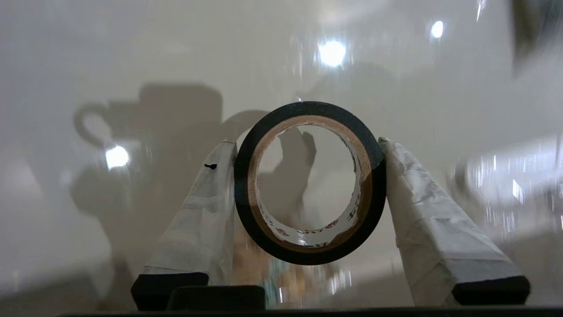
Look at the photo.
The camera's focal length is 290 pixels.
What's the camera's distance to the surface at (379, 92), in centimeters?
40.7
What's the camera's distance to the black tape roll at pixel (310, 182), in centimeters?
43.0
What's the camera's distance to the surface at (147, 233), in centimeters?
42.0
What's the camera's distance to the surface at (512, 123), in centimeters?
41.9
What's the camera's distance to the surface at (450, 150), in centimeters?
43.3
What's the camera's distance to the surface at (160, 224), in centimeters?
41.3
